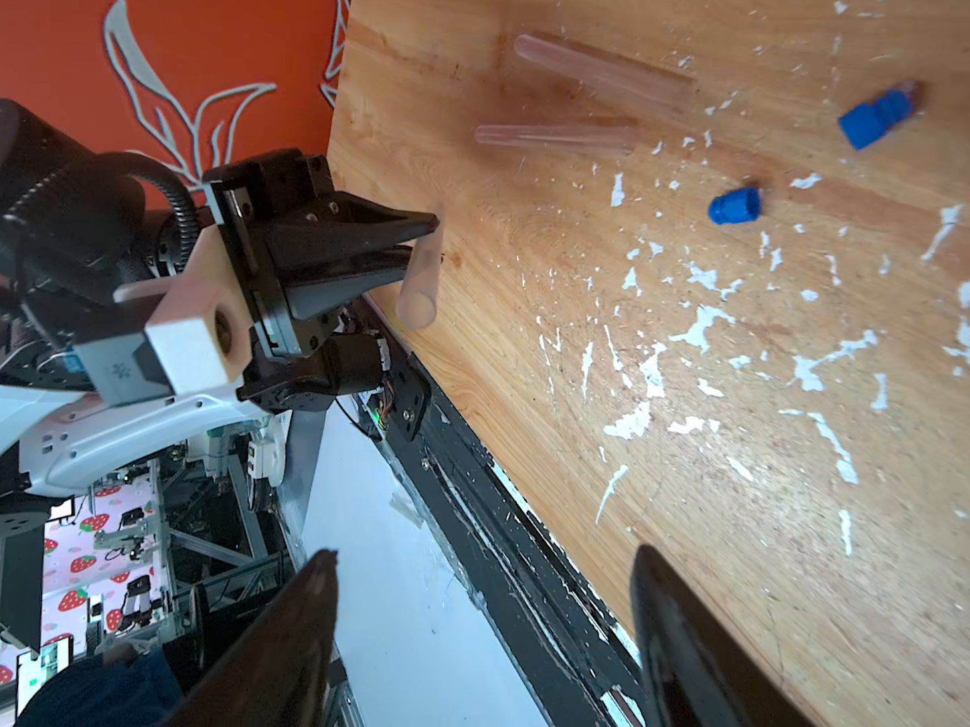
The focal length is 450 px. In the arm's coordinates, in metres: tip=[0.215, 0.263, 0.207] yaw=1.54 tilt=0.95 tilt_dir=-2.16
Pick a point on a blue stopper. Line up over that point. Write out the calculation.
Blue stopper: at (734, 206)
Where the gripper would land: (791, 425)
Error right in the picture ≈ -0.021 m
Error up in the picture ≈ 0.100 m
Picture right, in the arm's axes = (cos(yaw), sin(yaw)) = (cos(1.54), sin(1.54)) = (0.031, 1.000)
Picture up, in the arm's axes = (-sin(yaw), cos(yaw)) = (-1.000, 0.031)
Move = error right × picture right + error up × picture up = -0.021 × (0.031, 1.000) + 0.100 × (-1.000, 0.031) = (-0.101, -0.018) m
Goal = tip + move = (0.215, 0.263) + (-0.101, -0.018) = (0.114, 0.245) m
Length of the move = √((-0.101)² + (-0.018)²) = 0.103 m
Lined up before moving (within 0.02 m)? 0.103 ≥ 0.02, so no
